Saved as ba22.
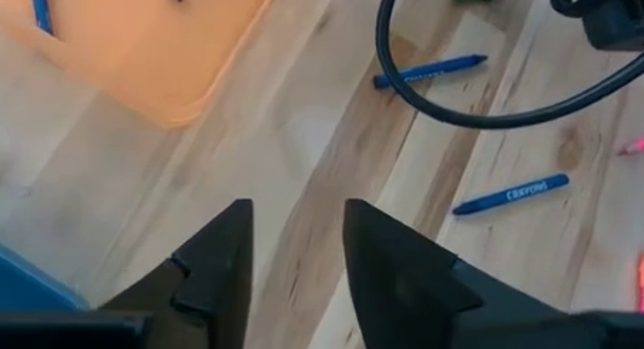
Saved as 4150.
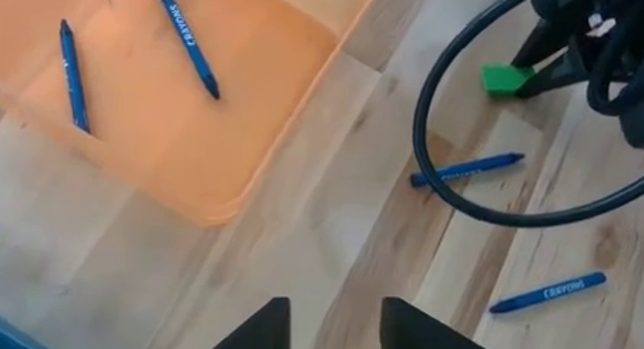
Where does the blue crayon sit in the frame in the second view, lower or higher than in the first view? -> lower
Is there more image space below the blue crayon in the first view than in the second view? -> yes
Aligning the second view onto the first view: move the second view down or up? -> up
